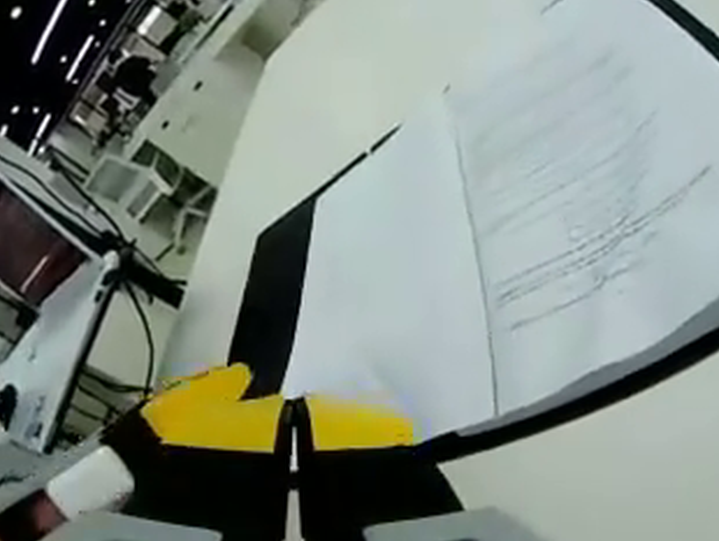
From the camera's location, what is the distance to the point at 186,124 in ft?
8.770

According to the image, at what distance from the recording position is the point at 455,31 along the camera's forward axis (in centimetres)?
47.3

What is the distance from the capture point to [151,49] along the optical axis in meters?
5.239

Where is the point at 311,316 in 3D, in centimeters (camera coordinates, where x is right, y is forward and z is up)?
(-3.9, 41.2, -3.9)

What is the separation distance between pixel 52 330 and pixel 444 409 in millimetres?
616

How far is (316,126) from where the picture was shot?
0.639 meters

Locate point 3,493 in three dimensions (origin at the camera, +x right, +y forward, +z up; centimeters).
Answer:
(-13.5, 14.4, -9.8)

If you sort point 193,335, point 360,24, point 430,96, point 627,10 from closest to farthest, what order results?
point 627,10 < point 430,96 < point 193,335 < point 360,24

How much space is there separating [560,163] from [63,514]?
0.307 m

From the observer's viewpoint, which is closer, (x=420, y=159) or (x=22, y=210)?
(x=420, y=159)

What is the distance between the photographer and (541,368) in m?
0.222

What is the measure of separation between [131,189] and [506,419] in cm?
335.5

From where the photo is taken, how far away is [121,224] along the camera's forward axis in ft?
10.684

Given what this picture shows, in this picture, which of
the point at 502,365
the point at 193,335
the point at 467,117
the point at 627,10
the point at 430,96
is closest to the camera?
the point at 502,365

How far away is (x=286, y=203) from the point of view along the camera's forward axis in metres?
0.581

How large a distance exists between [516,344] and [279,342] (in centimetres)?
24.2

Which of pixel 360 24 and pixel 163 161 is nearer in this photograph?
pixel 360 24

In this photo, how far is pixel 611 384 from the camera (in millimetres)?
202

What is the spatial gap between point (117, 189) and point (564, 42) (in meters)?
3.371

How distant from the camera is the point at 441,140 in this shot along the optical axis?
15.13 inches

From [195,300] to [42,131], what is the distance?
19.257ft

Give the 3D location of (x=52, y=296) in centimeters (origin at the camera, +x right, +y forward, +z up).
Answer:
(-46.7, 65.0, -5.6)

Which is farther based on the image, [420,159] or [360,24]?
[360,24]
